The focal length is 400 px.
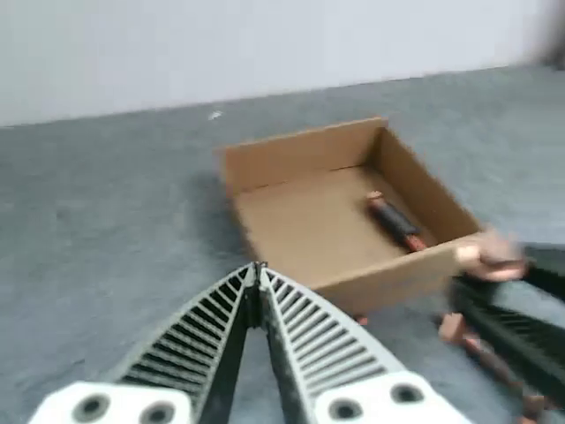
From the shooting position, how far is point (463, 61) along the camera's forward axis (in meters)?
0.55

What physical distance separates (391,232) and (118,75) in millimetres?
332

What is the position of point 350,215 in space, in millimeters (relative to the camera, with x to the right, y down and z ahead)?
(59, 2, 346)

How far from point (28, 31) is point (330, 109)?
12.52 inches

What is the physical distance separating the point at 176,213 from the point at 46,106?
8.58 inches

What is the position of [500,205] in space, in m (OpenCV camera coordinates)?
(0.193, -0.006, 0.353)

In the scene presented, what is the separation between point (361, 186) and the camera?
0.37 meters

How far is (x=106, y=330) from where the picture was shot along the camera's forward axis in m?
0.27

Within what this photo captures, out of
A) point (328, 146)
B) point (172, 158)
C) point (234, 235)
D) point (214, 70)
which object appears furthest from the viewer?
point (214, 70)

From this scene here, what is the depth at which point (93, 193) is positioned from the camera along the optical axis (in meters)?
0.37

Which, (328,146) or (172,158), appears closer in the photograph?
(328,146)

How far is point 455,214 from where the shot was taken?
0.960 ft

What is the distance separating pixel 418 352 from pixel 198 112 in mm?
349

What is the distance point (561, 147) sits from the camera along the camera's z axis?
16.20 inches

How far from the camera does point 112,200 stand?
364mm

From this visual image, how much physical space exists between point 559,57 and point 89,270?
650 millimetres

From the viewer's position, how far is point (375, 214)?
337 mm

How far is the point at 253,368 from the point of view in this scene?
25.3cm

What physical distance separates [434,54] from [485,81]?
0.07 metres

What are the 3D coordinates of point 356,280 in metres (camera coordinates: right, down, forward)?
(0.045, 0.041, 0.242)

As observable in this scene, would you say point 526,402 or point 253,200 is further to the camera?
point 253,200

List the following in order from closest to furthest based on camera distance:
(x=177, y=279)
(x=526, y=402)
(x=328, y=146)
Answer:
(x=526, y=402)
(x=177, y=279)
(x=328, y=146)

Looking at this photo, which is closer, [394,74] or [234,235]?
[234,235]
